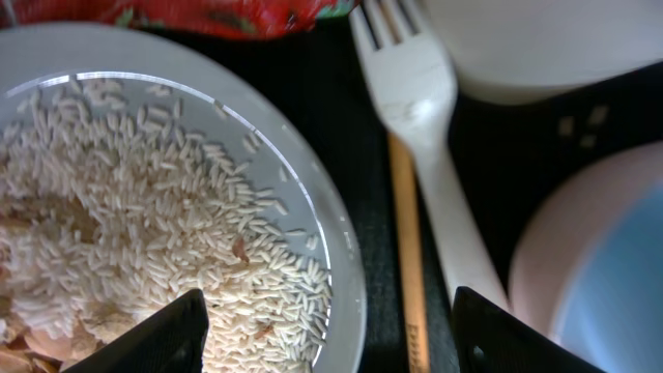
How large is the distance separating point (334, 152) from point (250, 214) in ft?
0.13

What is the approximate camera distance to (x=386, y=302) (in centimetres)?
13.7

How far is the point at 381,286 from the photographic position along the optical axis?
136 millimetres

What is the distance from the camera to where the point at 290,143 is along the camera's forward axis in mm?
125

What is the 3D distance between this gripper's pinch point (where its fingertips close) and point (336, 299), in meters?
0.04

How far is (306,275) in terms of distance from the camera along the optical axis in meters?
0.13

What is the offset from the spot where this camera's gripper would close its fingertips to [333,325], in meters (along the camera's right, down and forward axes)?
(0.001, 0.022, 0.039)

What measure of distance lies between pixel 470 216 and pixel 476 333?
52mm

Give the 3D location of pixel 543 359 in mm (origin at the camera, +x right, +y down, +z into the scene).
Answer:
(37, 30, 58)

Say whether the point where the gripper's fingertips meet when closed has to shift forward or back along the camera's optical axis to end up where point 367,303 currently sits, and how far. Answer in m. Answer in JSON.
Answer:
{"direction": "forward", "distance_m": 0.036}

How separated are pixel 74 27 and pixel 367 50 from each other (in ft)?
0.30

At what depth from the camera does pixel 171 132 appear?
12.4 cm

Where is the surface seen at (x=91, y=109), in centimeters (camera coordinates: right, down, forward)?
(-8.9, -2.9, 12.3)

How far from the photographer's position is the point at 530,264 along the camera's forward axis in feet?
0.37

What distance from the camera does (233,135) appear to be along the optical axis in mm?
124

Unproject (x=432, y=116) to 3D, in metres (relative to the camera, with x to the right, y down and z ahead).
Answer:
(0.033, -0.023, 0.111)

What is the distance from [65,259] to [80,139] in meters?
0.04

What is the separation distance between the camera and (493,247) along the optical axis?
5.14 inches

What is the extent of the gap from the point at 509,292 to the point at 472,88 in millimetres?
78

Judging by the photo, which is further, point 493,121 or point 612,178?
point 493,121

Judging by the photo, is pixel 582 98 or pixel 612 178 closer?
pixel 612 178

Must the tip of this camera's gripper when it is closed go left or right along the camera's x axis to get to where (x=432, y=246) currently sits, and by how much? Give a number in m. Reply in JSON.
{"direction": "right", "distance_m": 0.040}

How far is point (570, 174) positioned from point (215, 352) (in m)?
0.15

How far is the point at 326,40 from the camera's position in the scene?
0.396 ft
